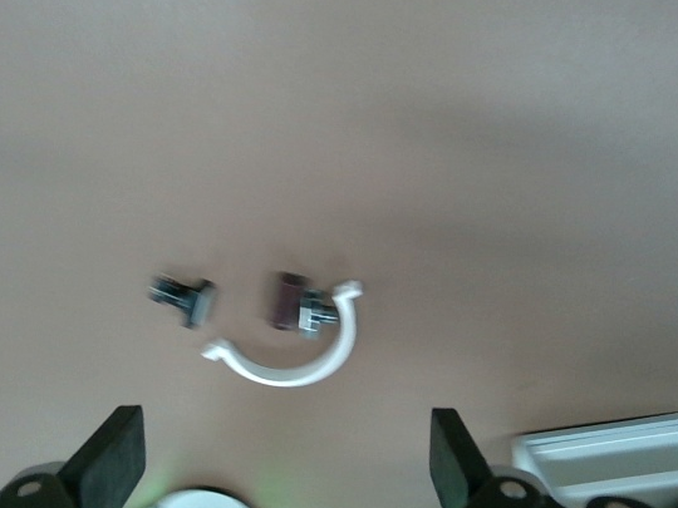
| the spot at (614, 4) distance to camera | 0.46 metres. |
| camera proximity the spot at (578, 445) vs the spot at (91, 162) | The spot at (91, 162). |
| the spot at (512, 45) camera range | 0.47 metres. |
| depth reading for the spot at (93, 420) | 0.62 metres. |
